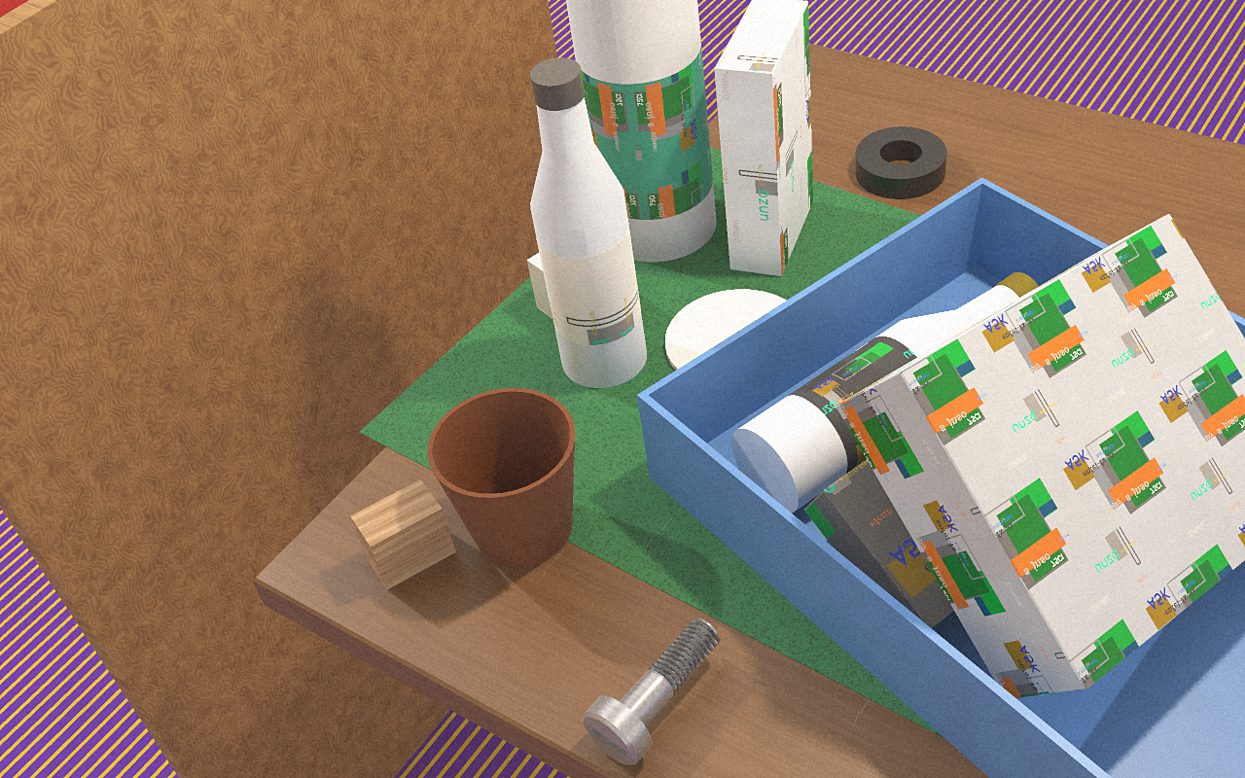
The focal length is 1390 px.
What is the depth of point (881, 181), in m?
1.053
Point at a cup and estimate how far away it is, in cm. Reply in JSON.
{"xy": [506, 460], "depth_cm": 86.9}
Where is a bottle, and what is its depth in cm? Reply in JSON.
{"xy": [584, 237], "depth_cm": 85.7}
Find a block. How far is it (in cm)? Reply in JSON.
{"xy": [404, 534], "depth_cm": 82.6}
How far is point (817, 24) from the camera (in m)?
2.743
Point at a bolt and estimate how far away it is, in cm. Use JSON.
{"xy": [648, 695], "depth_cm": 73.8}
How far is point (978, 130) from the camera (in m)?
1.109
